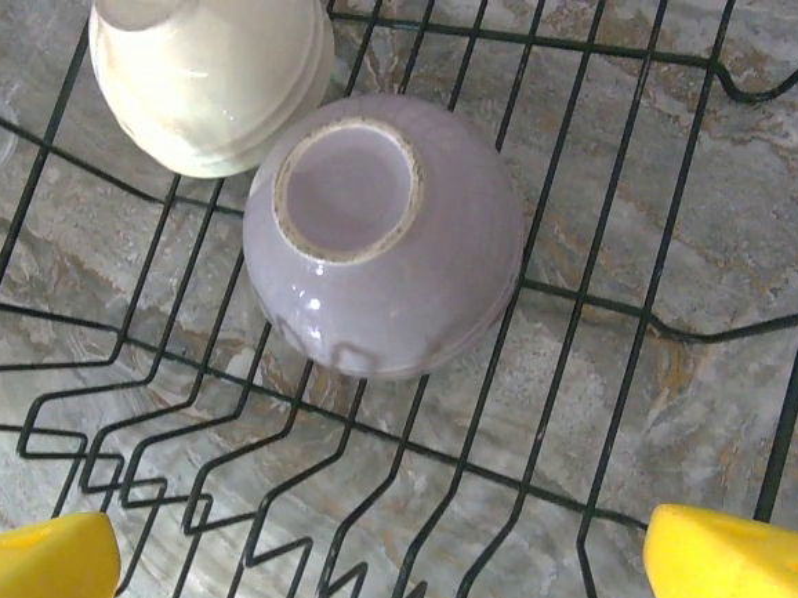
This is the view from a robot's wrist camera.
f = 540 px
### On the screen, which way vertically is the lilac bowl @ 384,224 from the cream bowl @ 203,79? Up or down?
down

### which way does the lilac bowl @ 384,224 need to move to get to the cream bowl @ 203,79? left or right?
left

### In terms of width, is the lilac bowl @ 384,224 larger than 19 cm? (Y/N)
N

